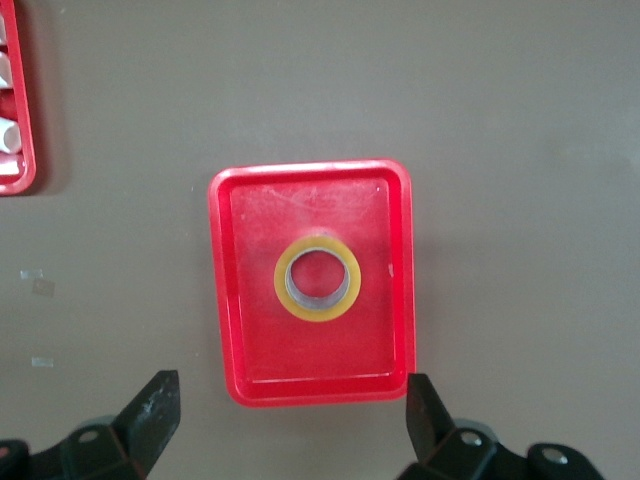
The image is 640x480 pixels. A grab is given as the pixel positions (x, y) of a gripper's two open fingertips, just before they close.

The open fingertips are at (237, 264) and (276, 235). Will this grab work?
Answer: No

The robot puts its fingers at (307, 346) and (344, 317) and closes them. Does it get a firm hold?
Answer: No

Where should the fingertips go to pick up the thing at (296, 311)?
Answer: [[268, 271], [299, 273]]

